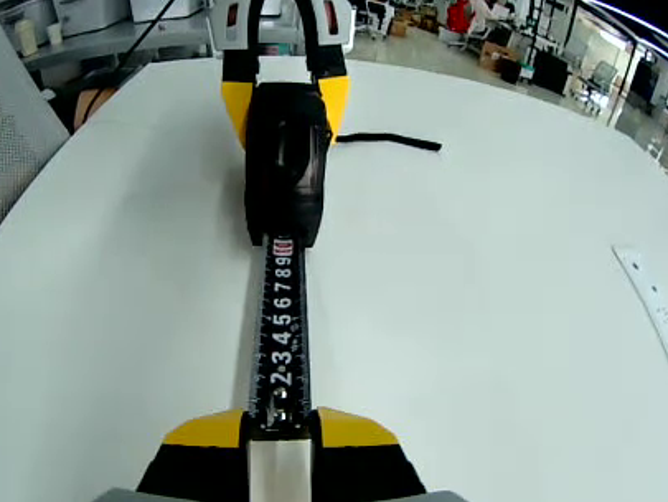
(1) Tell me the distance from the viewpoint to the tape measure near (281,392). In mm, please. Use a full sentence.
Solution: The distance from the camera to the tape measure near (281,392) is 123mm.
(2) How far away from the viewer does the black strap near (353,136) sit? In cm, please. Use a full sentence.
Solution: In camera coordinates, the black strap near (353,136) has a depth of 31.2cm.
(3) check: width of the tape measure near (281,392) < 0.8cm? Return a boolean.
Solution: False
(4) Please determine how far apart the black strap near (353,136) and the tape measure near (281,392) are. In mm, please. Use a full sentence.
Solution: The Euclidean distance from the black strap near (353,136) to the tape measure near (281,392) measures 255mm.
